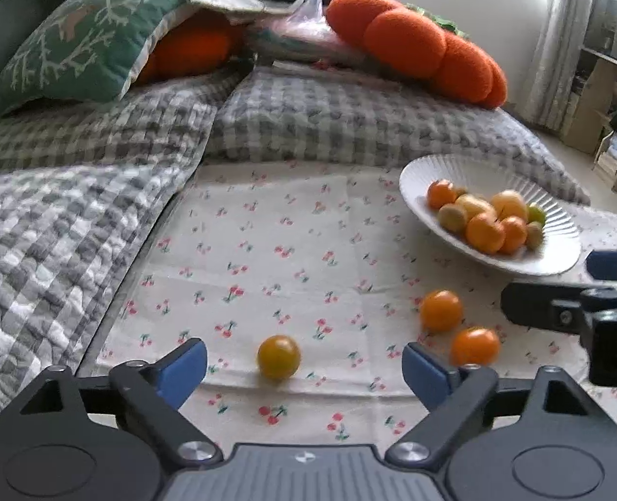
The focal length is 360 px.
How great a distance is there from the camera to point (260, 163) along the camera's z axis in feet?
1.451

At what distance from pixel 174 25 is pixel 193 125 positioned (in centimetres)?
23.6

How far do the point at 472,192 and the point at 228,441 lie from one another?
375 millimetres

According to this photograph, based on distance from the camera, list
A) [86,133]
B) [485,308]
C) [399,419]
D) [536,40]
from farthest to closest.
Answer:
[536,40], [86,133], [485,308], [399,419]

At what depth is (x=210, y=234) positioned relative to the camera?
0.339m

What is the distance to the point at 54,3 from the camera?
22.07 inches

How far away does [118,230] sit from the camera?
27.6cm

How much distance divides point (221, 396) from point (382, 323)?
13.2 cm

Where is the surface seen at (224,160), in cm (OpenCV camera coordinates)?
(-10.6, -11.4, 44.4)

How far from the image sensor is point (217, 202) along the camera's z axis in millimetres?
377

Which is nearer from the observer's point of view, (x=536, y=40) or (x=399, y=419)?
(x=399, y=419)

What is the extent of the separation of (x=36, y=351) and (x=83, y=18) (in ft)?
1.543

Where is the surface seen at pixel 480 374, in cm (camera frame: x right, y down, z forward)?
(4.8, 3.4, 8.8)

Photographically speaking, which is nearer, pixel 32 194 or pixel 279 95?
pixel 32 194

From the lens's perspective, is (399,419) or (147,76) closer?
(399,419)

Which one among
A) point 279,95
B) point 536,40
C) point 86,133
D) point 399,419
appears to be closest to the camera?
point 399,419

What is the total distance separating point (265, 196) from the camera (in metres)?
0.389

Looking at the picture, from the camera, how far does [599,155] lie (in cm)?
158.4

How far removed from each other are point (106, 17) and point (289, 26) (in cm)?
35.2

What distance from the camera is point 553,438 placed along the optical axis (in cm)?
5.4

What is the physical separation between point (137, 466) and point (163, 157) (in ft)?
1.256

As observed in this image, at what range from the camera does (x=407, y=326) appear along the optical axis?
27.4 cm

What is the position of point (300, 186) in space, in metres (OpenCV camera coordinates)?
(-0.008, -0.072, 0.404)
